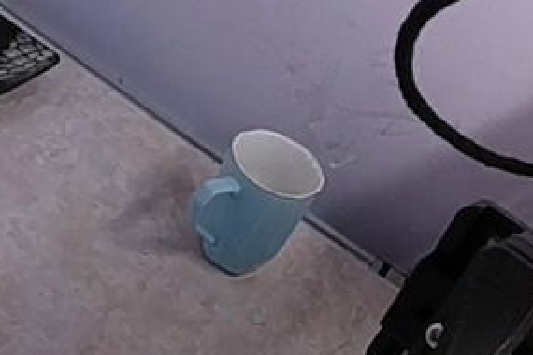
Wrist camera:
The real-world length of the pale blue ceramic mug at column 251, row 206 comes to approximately 12.5cm.
